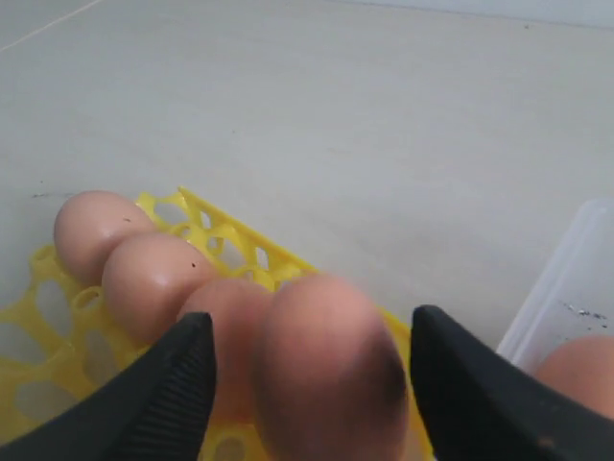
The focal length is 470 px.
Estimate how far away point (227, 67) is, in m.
0.447
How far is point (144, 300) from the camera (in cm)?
17.4
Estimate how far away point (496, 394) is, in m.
0.077
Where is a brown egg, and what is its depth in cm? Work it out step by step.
Pixel: (331, 386)
Endpoints: (254, 367), (402, 367)
Apparent size = 402 - 254 = 148 px
Real size ≈ 3.5 cm
Distance from the camera = focal length * real size / apparent size = 470 * 3.5 / 148 = 11.1 cm
